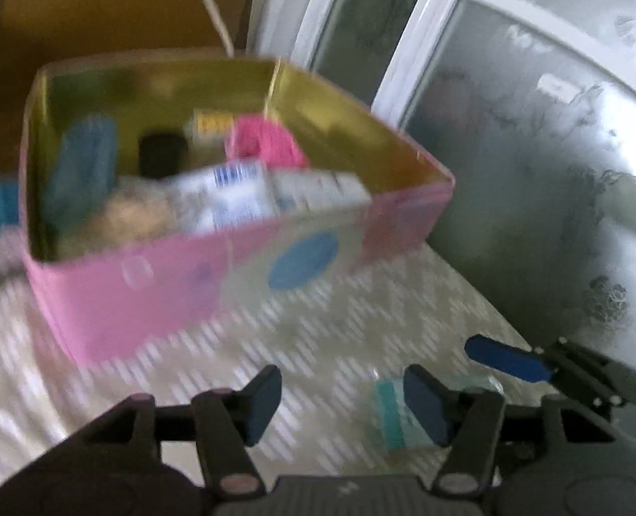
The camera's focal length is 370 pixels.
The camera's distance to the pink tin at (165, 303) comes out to 16.3 centimetres.
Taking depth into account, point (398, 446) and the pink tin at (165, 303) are 13.8 centimetres apart.
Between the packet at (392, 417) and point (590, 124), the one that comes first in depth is the packet at (392, 417).
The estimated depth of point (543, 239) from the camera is 32.4 centimetres.
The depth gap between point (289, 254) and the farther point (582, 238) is 9.9 centimetres.
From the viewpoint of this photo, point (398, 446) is 17.4 centimetres away.
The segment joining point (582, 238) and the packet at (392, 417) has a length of 26.6 centimetres.
